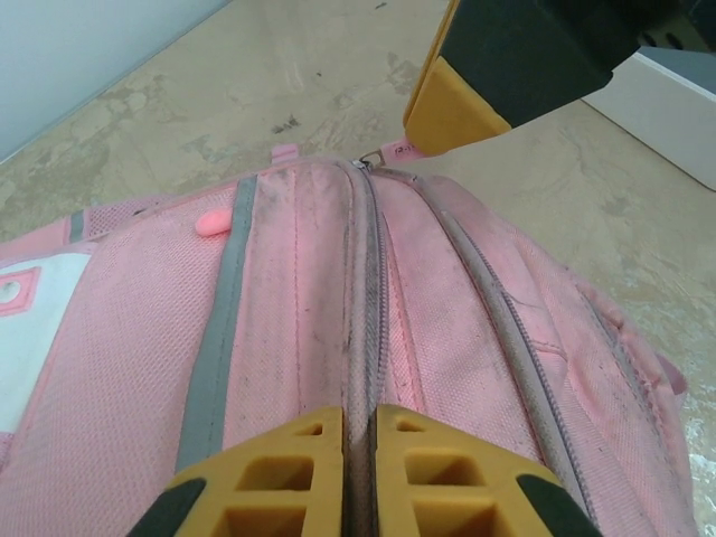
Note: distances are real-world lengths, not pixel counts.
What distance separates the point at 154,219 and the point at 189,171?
254 millimetres

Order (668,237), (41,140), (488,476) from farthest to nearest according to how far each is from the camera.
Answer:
(41,140) → (668,237) → (488,476)

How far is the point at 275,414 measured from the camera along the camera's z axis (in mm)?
119

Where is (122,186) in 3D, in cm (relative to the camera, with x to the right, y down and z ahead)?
(-22.4, -8.0, 42.2)

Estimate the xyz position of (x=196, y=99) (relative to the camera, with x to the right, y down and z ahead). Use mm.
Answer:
(-183, -197, 507)

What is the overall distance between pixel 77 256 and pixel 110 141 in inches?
13.07

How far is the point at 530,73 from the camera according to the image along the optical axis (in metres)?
0.131

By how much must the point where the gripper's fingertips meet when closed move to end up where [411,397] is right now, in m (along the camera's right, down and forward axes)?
(0.013, -0.001, 0.022)

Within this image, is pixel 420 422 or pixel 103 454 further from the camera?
pixel 103 454

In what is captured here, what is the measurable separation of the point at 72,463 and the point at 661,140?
17.20 inches

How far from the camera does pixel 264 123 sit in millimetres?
460

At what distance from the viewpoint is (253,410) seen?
12.1cm

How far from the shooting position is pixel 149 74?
560 millimetres

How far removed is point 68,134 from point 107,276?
41.7cm

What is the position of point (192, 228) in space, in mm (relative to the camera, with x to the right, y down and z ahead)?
(-67, -17, 183)

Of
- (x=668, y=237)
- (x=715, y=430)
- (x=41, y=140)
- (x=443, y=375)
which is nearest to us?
(x=443, y=375)

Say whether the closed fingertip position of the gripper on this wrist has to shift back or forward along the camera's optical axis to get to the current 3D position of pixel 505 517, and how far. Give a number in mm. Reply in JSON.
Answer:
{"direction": "back", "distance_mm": 36}

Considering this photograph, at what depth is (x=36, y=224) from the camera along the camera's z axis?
40.2 cm

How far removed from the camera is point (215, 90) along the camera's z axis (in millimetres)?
514

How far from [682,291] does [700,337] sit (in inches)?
1.34

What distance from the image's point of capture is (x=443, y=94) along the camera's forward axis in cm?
14.1

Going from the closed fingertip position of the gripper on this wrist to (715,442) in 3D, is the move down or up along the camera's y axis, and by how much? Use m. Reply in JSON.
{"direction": "down", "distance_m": 0.057}

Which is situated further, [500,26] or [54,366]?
[54,366]

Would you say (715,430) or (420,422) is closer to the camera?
(420,422)

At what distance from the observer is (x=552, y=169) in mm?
369

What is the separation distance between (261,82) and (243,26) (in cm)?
17.0

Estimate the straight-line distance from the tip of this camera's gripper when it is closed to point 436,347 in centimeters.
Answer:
4.0
